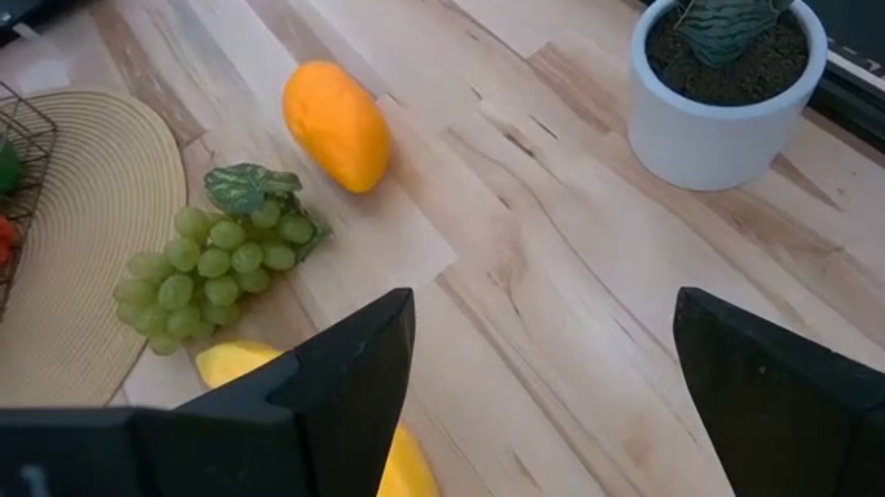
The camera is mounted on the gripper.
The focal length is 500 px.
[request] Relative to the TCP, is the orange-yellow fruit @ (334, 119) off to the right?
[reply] nope
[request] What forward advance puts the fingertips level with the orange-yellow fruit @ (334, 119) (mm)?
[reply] 223 millimetres
